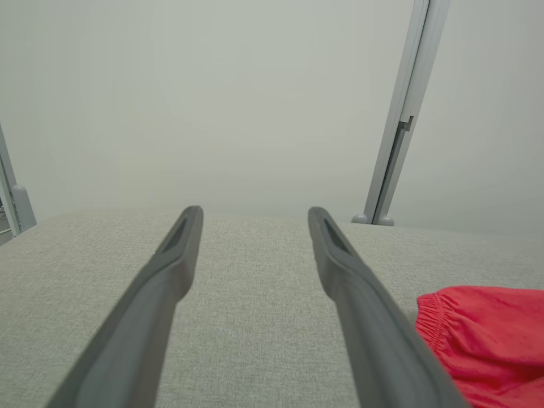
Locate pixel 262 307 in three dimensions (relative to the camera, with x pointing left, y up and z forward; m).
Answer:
(0.009, -0.100, 0.268)

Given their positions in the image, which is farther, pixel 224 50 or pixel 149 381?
pixel 224 50

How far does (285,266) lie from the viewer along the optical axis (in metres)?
0.33

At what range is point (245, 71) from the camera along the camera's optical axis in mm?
602

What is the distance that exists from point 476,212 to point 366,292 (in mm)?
840

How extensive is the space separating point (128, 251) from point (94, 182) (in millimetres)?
520

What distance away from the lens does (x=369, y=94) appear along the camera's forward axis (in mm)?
616

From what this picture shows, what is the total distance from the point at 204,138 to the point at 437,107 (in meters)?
0.55

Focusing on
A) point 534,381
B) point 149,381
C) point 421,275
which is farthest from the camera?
point 421,275

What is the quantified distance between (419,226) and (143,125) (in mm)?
764

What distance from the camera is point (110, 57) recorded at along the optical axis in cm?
59.5

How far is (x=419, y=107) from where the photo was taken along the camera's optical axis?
62.8 centimetres

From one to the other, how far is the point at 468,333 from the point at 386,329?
208 millimetres

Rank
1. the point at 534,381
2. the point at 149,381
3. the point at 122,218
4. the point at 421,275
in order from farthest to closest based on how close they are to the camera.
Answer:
1. the point at 122,218
2. the point at 421,275
3. the point at 534,381
4. the point at 149,381

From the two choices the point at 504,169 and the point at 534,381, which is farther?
the point at 504,169

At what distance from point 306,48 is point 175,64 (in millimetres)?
288

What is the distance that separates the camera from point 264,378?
209 millimetres

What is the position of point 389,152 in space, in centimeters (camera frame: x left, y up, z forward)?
(-28.5, 12.5, 67.9)

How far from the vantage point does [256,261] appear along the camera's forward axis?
1.092ft

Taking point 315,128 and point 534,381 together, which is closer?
point 534,381

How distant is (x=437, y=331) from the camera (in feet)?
0.72

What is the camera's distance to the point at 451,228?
759mm

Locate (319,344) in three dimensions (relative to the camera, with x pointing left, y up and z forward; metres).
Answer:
(-0.040, -0.119, 0.236)
